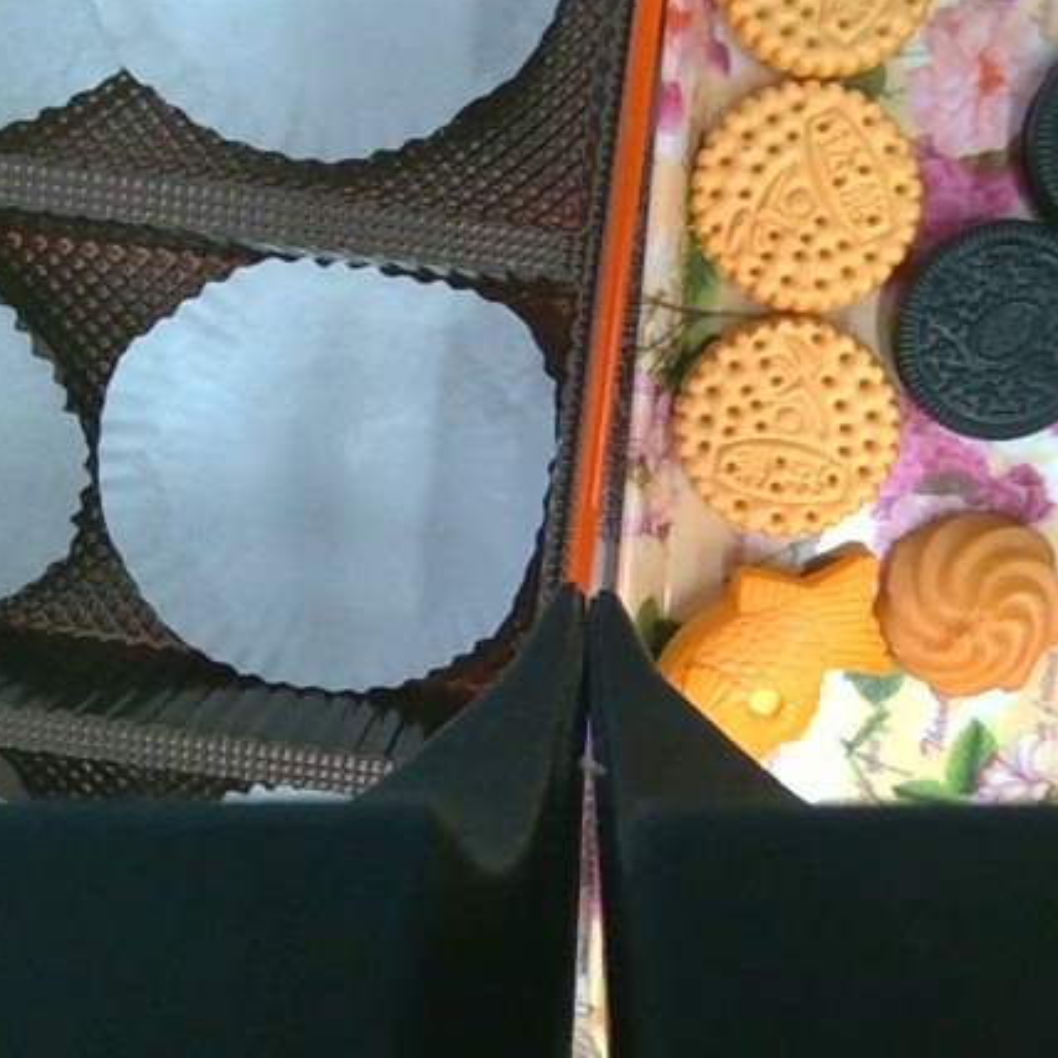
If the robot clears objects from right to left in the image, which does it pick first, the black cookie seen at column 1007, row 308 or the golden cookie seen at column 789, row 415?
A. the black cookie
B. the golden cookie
A
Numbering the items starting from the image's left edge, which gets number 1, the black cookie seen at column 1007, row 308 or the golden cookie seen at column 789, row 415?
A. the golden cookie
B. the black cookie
A
